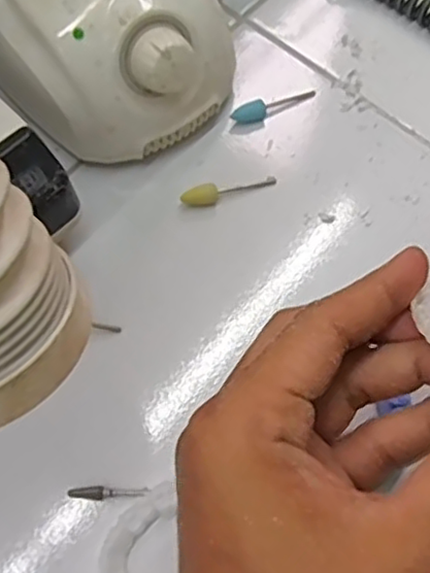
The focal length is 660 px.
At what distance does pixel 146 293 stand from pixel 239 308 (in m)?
0.045

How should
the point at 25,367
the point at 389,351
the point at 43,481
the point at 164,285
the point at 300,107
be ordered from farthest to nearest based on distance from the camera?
the point at 300,107, the point at 164,285, the point at 43,481, the point at 389,351, the point at 25,367

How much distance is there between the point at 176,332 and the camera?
31.0 centimetres

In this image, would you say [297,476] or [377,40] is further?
[377,40]

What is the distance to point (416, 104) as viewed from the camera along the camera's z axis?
35.6 cm

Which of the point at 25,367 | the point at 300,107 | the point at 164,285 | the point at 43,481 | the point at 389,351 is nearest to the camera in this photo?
the point at 25,367

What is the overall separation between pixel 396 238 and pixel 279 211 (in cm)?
6.0

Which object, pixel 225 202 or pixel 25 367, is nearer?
pixel 25 367

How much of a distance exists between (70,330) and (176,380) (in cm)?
12.4

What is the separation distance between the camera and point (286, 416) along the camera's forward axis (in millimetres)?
192

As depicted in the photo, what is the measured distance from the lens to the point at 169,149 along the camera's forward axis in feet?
1.109

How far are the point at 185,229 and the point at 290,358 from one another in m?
0.143

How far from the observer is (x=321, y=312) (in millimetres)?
208

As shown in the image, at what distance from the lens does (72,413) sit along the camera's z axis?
291mm

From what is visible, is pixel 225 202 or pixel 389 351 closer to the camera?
pixel 389 351

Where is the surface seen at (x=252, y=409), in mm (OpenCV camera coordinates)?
(11, 34, 189)

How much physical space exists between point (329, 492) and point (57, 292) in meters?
0.093

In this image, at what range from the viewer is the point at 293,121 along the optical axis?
0.349 m

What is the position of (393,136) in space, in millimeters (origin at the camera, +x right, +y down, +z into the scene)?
(96, -80, 348)

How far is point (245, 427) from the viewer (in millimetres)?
187

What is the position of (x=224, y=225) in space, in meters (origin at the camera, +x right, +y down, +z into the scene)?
(0.005, -0.031, 0.329)

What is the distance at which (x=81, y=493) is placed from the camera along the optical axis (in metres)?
0.281

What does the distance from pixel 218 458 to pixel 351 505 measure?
3.8 cm
